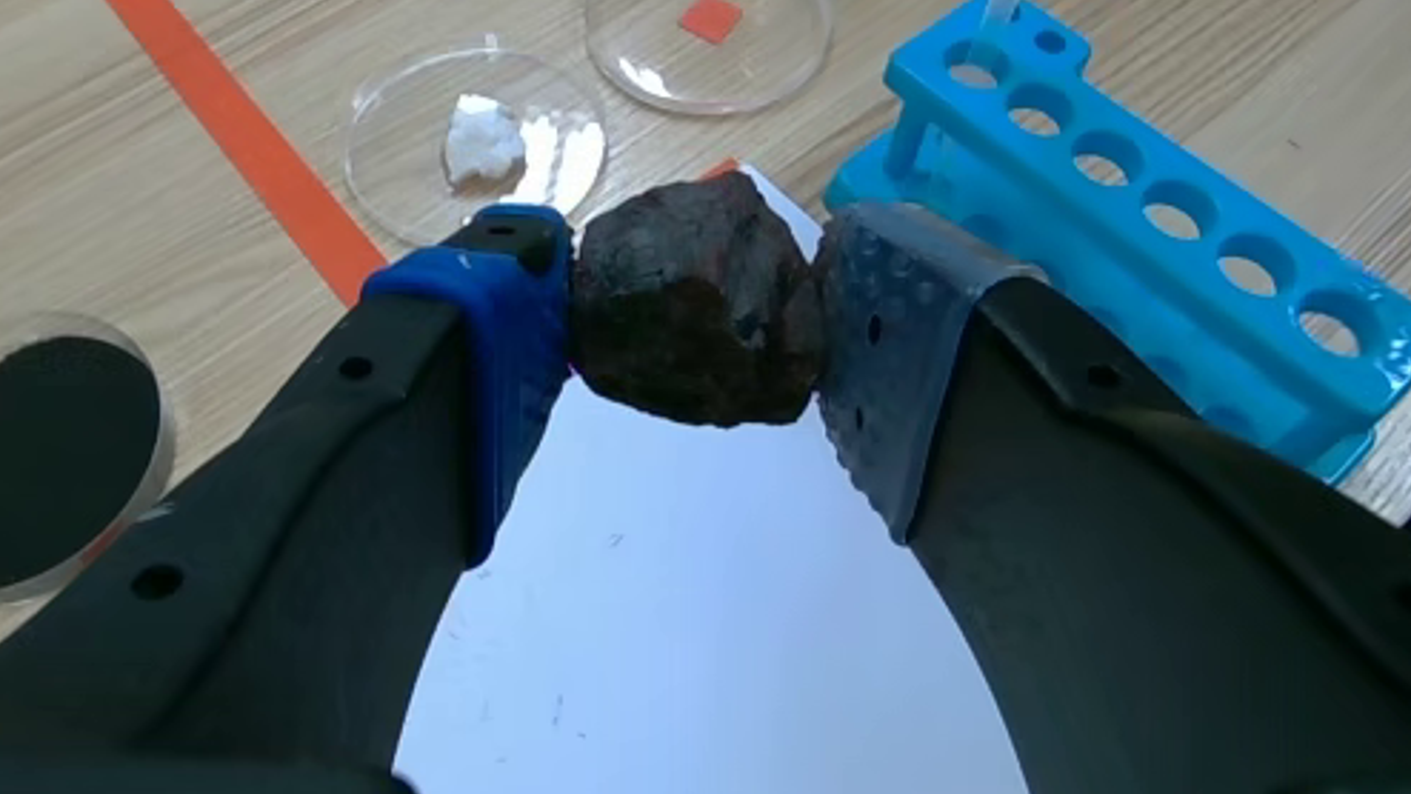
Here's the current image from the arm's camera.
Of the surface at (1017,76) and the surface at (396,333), the surface at (396,333) is higher.
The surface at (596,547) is 0.0 centimetres above the table.
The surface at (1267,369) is 6.7 centimetres above the table.
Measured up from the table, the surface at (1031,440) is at 20.7 centimetres.
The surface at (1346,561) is 22.9 centimetres above the table.
